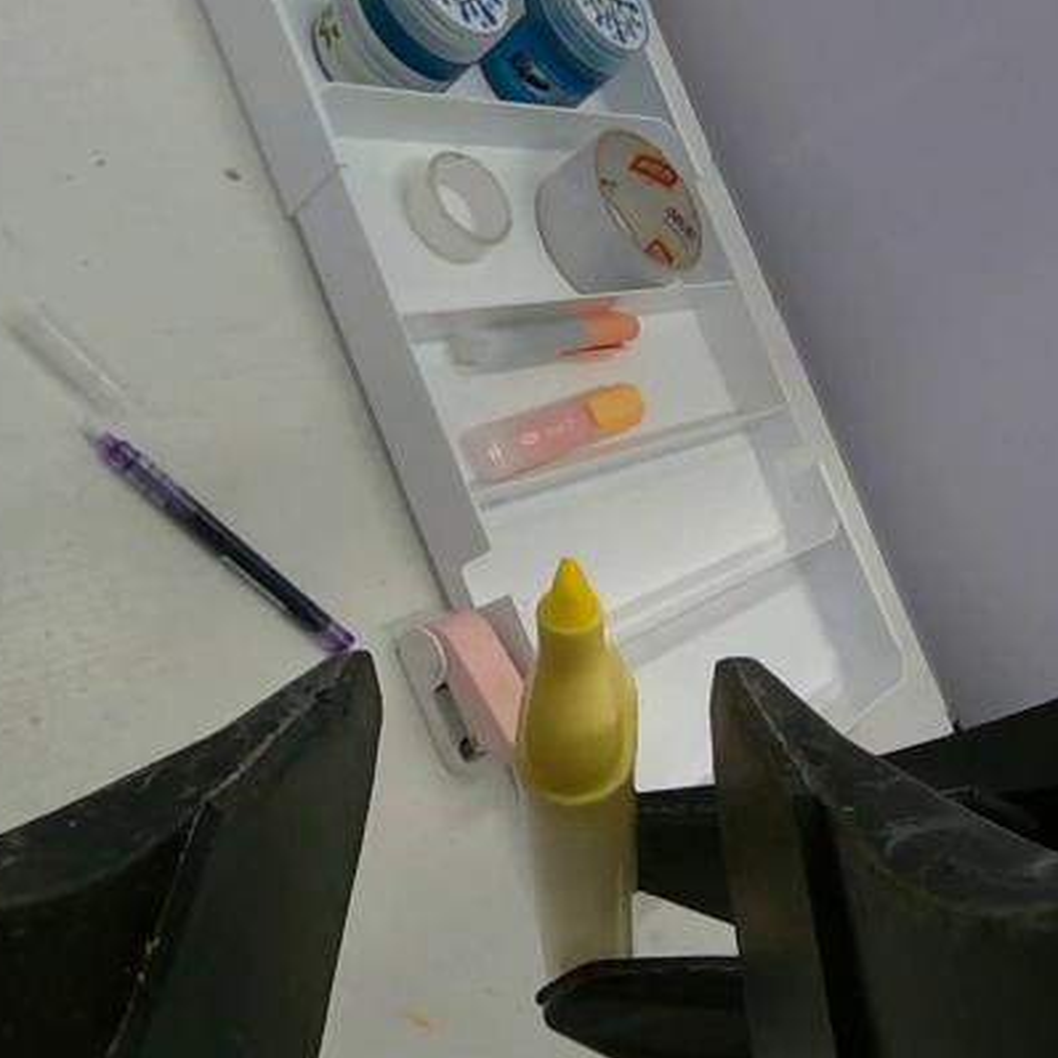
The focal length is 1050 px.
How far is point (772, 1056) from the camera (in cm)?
9.8
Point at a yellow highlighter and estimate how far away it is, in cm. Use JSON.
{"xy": [578, 742], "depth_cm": 11.7}
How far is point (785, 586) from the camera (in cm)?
61.7
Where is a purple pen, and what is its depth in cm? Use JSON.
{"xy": [128, 463], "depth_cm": 36.0}
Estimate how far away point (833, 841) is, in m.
0.081
